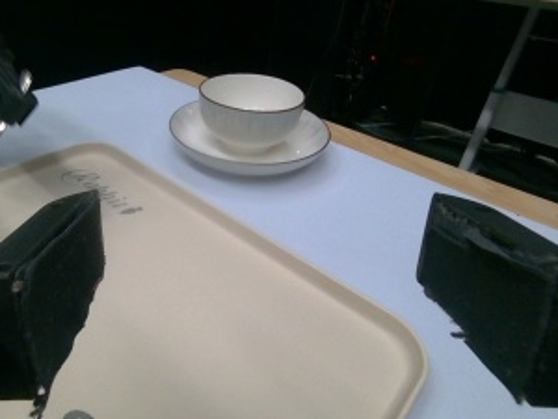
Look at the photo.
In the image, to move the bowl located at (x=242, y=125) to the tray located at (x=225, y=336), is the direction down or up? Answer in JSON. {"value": "down"}
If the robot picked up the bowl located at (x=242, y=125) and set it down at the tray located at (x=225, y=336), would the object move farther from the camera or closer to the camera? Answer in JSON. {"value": "closer"}
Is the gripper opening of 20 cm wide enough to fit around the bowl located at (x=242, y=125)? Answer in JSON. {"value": true}
